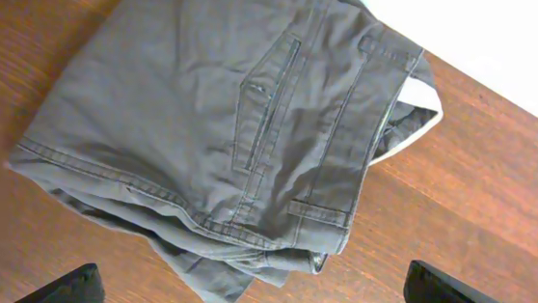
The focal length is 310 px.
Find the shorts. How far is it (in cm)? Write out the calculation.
Location: (207, 139)
Edge pixels: (104, 22), (355, 212)
Apparent size = √((355 - 104)² + (212 - 22)²) = 315 px
True size ≈ 25.4 cm
Distance from the camera = focal length × true size / apparent size = 310 × 25.4 / 315 = 25.0 cm
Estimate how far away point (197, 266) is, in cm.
25.2
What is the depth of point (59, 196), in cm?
26.1
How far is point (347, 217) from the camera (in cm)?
23.3
